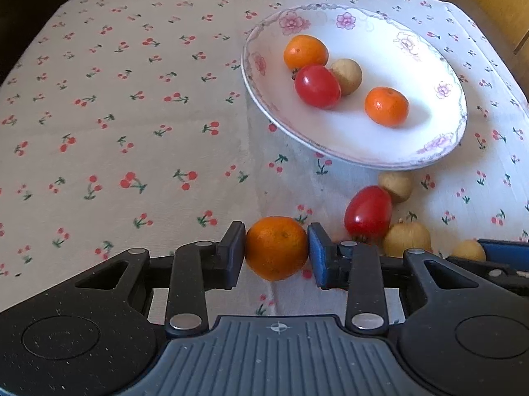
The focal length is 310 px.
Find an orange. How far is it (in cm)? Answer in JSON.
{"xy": [275, 244], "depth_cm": 13.8}
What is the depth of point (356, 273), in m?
0.08
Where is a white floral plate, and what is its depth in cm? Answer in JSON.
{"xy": [393, 56], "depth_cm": 27.6}
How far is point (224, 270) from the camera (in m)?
0.10
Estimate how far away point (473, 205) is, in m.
0.21
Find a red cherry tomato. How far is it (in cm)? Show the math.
Position in the image: (317, 85)
Opposite edges: (300, 69), (335, 104)
Size in pixels = √((335 - 300)² + (104 - 69)²) = 49 px
True size ≈ 3.7 cm
Depth = focal length · true size / size in pixels = 310 · 3.7 / 49 = 23.4 cm
